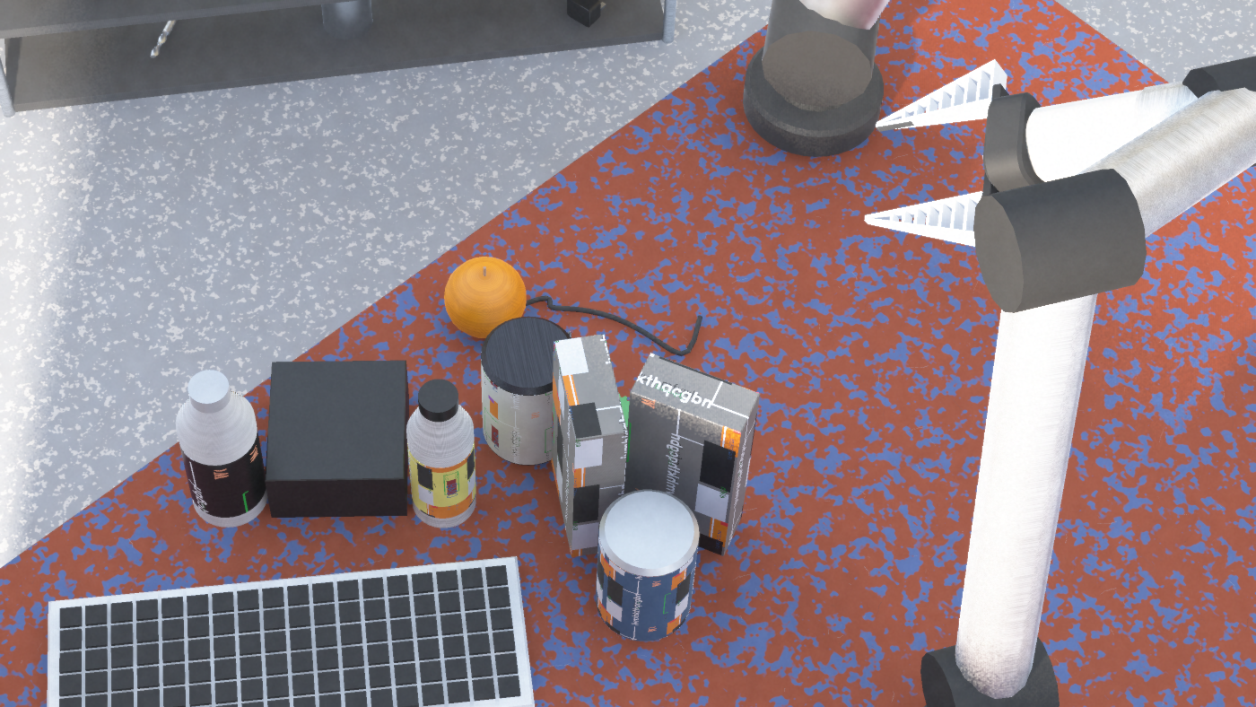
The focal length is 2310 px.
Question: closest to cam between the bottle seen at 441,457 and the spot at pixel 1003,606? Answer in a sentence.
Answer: Of the bottle seen at 441,457 and the spot at pixel 1003,606, the one in front from the camera's view is the spot at pixel 1003,606.

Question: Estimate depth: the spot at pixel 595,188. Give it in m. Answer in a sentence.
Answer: From the viewpoint of this photo, the spot at pixel 595,188 is 2.02 m away.

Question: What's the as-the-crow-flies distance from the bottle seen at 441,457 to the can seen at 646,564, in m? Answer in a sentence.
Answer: The segment joining the bottle seen at 441,457 and the can seen at 646,564 has a length of 0.18 m.

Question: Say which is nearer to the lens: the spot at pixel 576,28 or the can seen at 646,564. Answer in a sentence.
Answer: Out of the spot at pixel 576,28 and the can seen at 646,564, closest to the camera is the can seen at 646,564.

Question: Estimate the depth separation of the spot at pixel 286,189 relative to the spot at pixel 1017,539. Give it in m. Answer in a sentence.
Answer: Compared with the spot at pixel 1017,539, the spot at pixel 286,189 is farther from the lens by 1.45 m.

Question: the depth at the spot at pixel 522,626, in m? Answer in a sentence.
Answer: The scene depth at the spot at pixel 522,626 is 1.75 m.

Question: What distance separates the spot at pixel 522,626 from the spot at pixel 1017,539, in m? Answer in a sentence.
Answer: The vector from the spot at pixel 522,626 to the spot at pixel 1017,539 has a length of 0.45 m.

